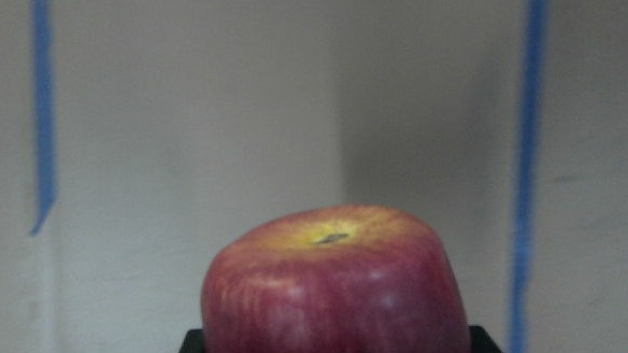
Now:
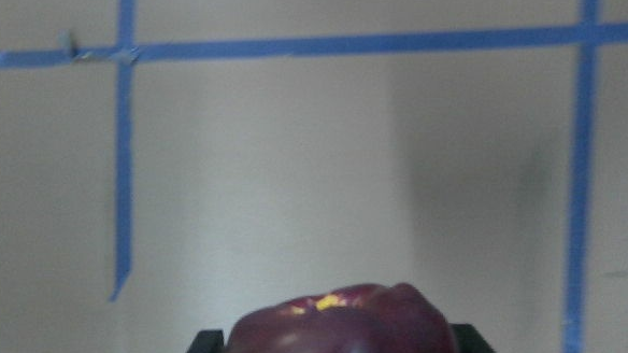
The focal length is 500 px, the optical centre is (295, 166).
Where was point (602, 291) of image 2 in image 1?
[551, 197]
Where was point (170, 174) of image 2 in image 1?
[97, 88]
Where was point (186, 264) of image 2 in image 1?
[119, 187]
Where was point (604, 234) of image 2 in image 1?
[553, 139]
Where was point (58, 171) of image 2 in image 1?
out of view
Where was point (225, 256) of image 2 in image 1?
[163, 177]
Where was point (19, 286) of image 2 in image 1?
out of view
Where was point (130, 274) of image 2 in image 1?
[55, 202]
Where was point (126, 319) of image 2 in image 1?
[52, 252]
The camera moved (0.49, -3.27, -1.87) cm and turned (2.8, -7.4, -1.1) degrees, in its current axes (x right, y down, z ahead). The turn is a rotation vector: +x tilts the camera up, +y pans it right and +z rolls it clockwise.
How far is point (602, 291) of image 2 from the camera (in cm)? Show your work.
Match in image 1: (551, 197)
Lens distortion: small
Corrected for the turn = (551, 197) rotated by (-2.8, 7.4, 1.1) degrees = (639, 231)
Disparity in y = 231 - 291 = -60 px
Pixels from centre = 231 - 166 = 65 px
Depth = (focal length * move down - pixels from centre * move ahead) / disparity = (500 * (-3.27) - 65 * (-1.87)) / (-60) = (-1635 - (-121.55)) / (-60) = -1513.45 / (-60) = 25.2 cm
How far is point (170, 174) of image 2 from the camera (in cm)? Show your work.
Match in image 1: (97, 88)
Lens distortion: small
Corrected for the turn = (97, 88) rotated by (-2.8, 7.4, 1.1) degrees = (171, 113)
Disparity in y = 113 - 174 = -61 px
Pixels from centre = 113 - 166 = -53 px
Depth = (focal length * move down - pixels from centre * move ahead) / disparity = (500 * (-3.27) - (-53) * (-1.87)) / (-61) = (-1635 - 99.11) / (-61) = -1734.11 / (-61) = 28.4 cm
